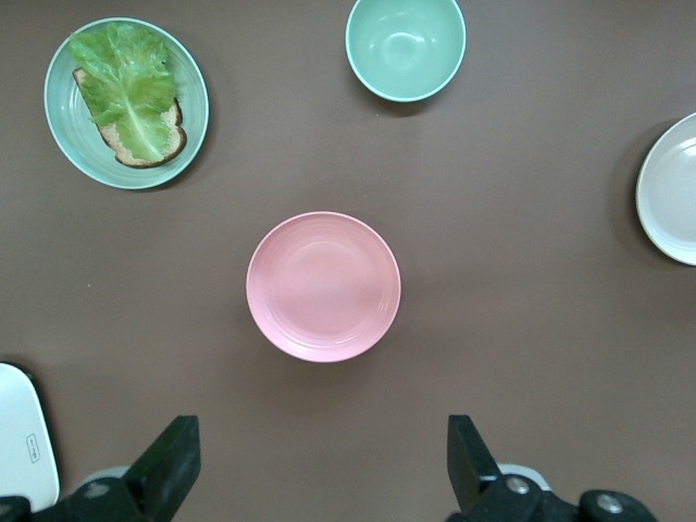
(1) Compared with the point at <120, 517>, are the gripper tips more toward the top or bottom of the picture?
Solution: top
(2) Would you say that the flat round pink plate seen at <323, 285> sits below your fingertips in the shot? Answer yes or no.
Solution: no
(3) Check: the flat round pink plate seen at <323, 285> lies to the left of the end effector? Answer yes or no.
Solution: yes
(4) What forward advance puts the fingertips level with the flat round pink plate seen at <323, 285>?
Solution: roughly 0.400 meters
